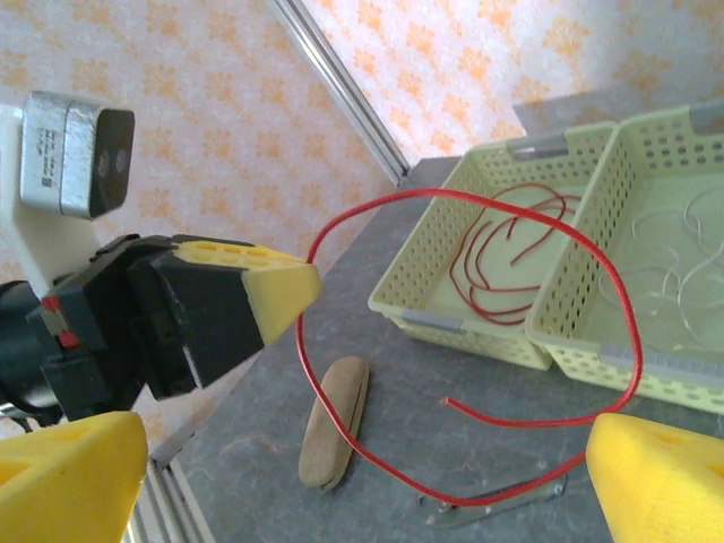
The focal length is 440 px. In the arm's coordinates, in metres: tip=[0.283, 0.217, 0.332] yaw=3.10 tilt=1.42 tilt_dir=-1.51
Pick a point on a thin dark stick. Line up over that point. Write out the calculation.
Thin dark stick: pixel (468, 513)
Spot straight below the gripper: below the image
Offset right in the image ≈ -0.099 m
Offset up in the image ≈ 0.125 m
Image right, in the arm's axes = (cos(yaw), sin(yaw)) = (cos(3.10), sin(3.10)) = (-0.999, 0.042)
Image up, in the arm's axes = (-sin(yaw), cos(yaw)) = (-0.042, -0.999)
Move = offset right × image right + offset up × image up = -0.099 × (-0.999, 0.042) + 0.125 × (-0.042, -0.999) = (0.094, -0.129) m
Goal = tip + move = (0.283, 0.217) + (0.094, -0.129) = (0.377, 0.088) m
Length of the move = √(0.094² + (-0.129)²) = 0.160 m
Lined up already (within 0.02 m)? 0.160 ≥ 0.02, so no
